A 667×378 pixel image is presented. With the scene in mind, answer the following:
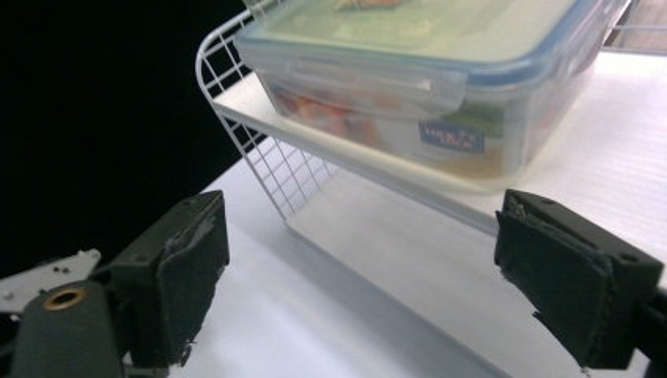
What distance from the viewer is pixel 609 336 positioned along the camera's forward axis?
6.6cm

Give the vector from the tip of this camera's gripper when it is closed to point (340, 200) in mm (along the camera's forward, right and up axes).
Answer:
(338, 1, -9)

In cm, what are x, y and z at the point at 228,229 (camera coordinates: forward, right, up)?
(50.4, -15.3, -6.0)

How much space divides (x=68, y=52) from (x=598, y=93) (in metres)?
1.000

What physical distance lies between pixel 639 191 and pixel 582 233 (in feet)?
0.331

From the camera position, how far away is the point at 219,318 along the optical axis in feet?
1.323

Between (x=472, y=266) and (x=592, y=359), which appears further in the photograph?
(x=472, y=266)

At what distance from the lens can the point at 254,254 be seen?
456mm

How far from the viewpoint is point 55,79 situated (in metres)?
0.785

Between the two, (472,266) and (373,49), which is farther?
(472,266)

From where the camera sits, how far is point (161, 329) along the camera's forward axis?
0.223 ft

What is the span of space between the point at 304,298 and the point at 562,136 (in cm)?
30.3

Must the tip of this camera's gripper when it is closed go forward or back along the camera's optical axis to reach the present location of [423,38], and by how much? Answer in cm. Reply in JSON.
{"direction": "forward", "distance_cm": 2.9}

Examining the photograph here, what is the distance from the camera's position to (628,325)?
0.215ft

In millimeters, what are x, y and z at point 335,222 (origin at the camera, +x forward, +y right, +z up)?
(428, 4, -43)

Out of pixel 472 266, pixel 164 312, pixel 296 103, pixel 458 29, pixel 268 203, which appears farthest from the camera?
pixel 268 203

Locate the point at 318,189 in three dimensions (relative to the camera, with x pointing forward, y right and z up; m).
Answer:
(0.479, -0.020, -0.002)

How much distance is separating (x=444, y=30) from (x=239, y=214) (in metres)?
0.435

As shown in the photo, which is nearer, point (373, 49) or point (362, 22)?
point (373, 49)

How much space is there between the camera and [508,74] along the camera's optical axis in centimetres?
11.6

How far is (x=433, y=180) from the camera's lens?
17.4 cm

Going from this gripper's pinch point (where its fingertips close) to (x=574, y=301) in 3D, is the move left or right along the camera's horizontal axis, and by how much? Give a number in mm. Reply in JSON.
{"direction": "right", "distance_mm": 42}

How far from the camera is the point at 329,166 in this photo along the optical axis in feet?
1.723

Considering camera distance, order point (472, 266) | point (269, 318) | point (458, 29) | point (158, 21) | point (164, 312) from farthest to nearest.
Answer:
point (158, 21)
point (269, 318)
point (472, 266)
point (458, 29)
point (164, 312)

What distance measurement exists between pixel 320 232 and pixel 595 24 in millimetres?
336

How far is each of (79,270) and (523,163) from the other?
340 millimetres

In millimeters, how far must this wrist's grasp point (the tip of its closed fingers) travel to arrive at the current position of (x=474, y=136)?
65
